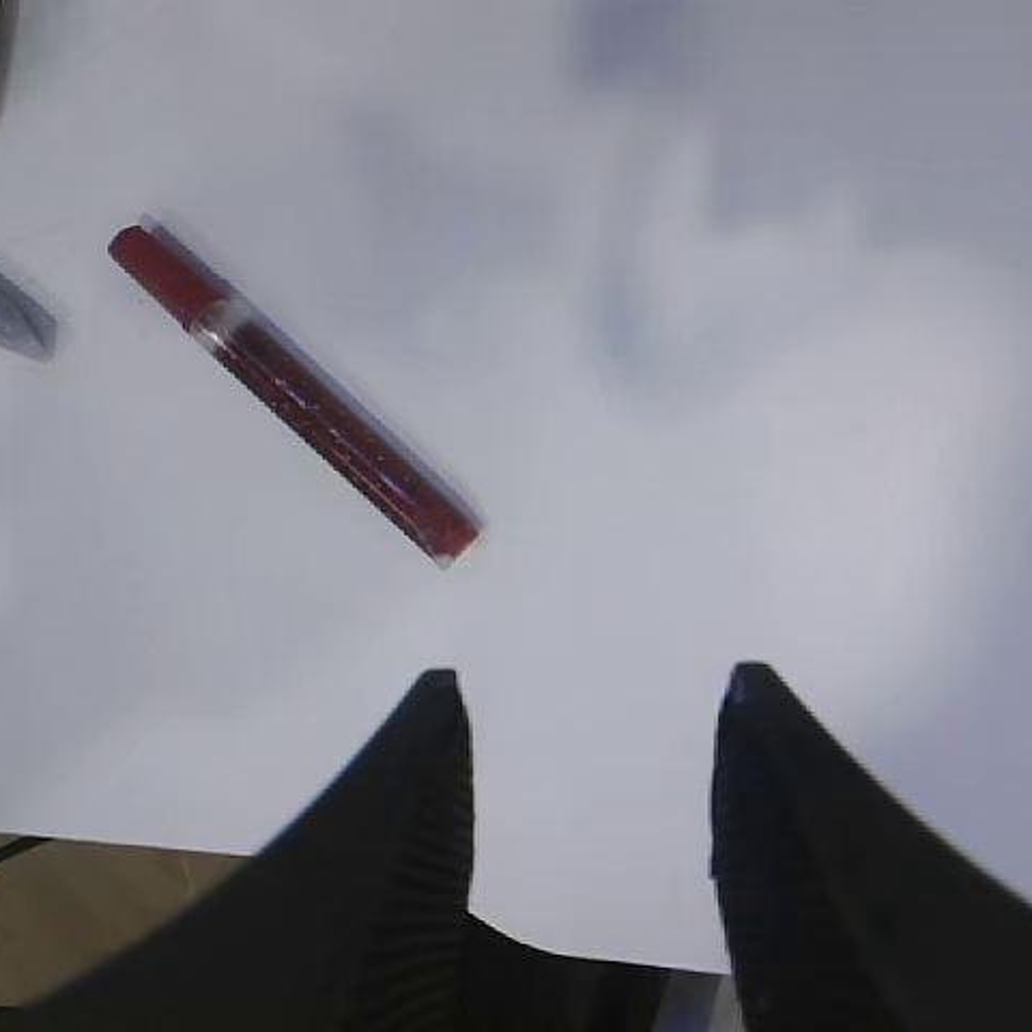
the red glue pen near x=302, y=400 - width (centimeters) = 1.8
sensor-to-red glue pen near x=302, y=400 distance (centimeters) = 29.2
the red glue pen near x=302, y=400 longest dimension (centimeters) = 13.1
